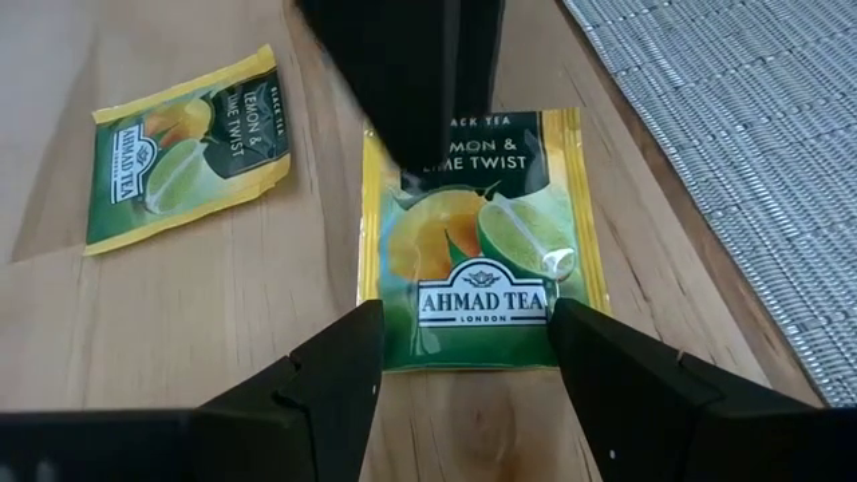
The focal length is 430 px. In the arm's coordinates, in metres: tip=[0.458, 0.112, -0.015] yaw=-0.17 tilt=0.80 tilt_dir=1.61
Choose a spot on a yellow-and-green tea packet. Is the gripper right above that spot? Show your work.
Yellow-and-green tea packet: pixel (480, 245)
Going straight down, the gripper lands at: (478, 316)
Gap right in the picture ≈ 0.001 m
Gap up in the picture ≈ 0.018 m
Picture right, in the arm's axes = (cos(yaw), sin(yaw)) = (cos(-0.17), sin(-0.17)) = (0.986, -0.169)
Picture up, in the arm's axes = (-sin(yaw), cos(yaw)) = (0.169, 0.986)
Move = gap right * picture right + gap up * picture up = 0.001 * (0.986, -0.169) + 0.018 * (0.169, 0.986) = (0.004, 0.018) m
Target = tip + move = (0.458, 0.112) + (0.004, 0.018) = (0.462, 0.130) m
Distance to move = sqrt(0.004^2 + 0.018^2) = 0.018 m
Lined up (within 0.02 m)? 0.018 < 0.02, so yes
